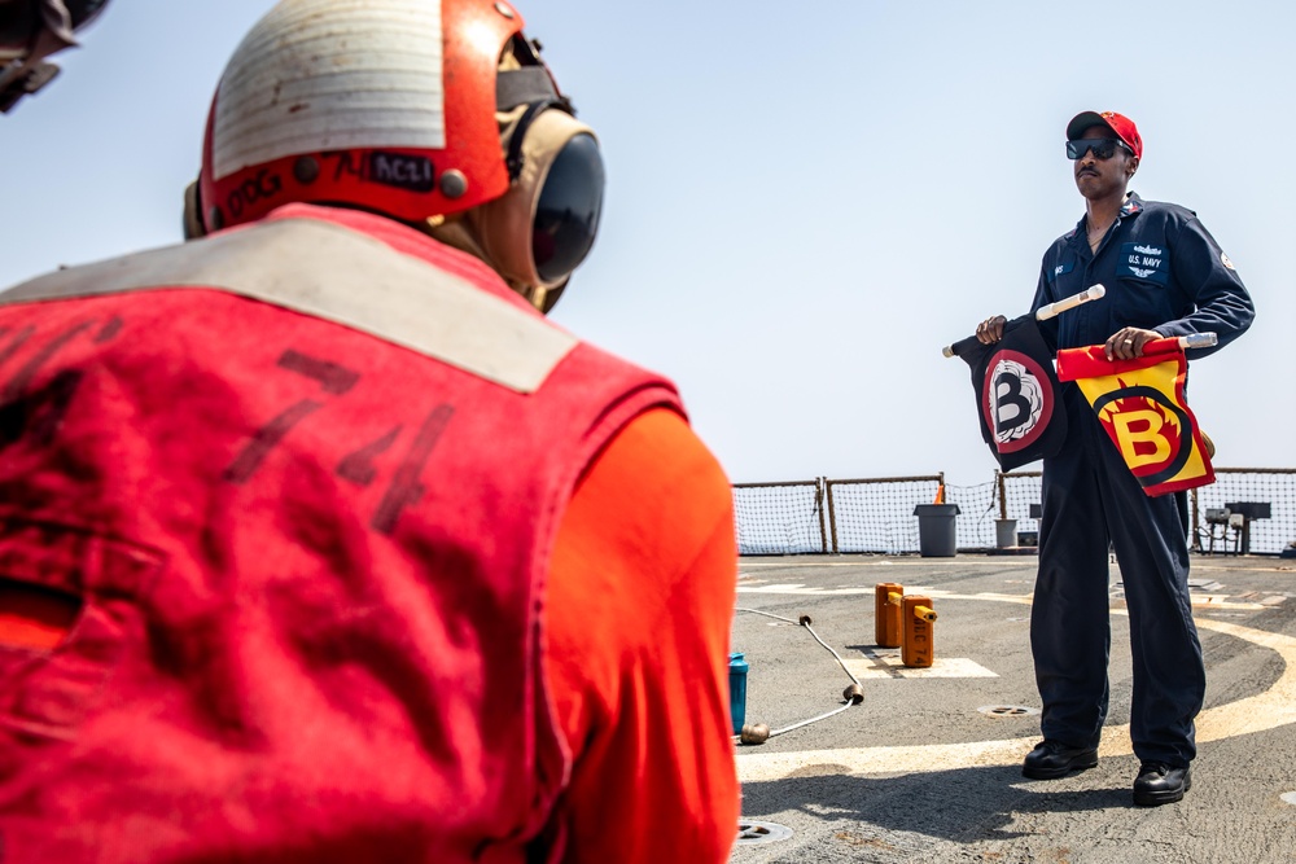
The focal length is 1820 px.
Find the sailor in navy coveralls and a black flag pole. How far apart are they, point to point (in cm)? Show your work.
Sailor in navy coveralls: at (1102, 485), depth ≈ 491.7 cm
Black flag pole: at (1040, 315), depth ≈ 504.7 cm
Offset across the image ≈ 48.7 cm
Depth offset = 504.7 - 491.7 = 13.0 cm
Distance = √(offset across the image² + depth offset²) = √(48.7² + 13.0²) = 50.4 cm
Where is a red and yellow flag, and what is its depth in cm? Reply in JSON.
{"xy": [1145, 412], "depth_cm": 476.5}
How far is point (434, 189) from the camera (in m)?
2.787
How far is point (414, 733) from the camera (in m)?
2.421
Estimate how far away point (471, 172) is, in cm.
280.8
